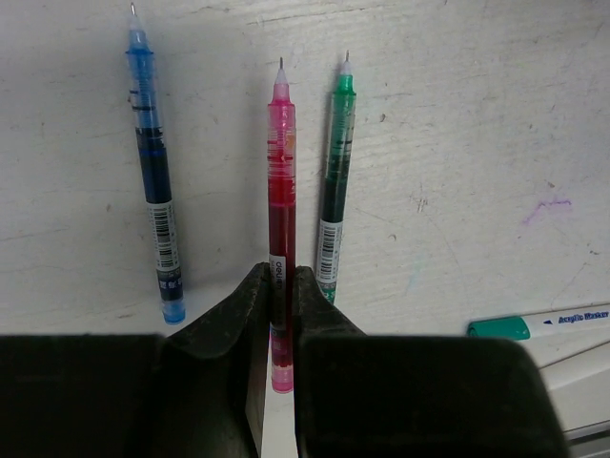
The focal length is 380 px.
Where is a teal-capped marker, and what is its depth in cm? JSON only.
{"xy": [526, 326], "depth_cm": 20.6}
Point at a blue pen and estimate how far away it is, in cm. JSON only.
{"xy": [143, 94], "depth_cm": 12.5}
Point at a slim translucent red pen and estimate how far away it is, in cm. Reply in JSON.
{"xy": [282, 129], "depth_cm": 12.1}
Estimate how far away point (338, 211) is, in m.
0.16
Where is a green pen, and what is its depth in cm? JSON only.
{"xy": [344, 95], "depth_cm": 13.7}
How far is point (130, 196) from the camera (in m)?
0.15
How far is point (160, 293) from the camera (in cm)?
16.8
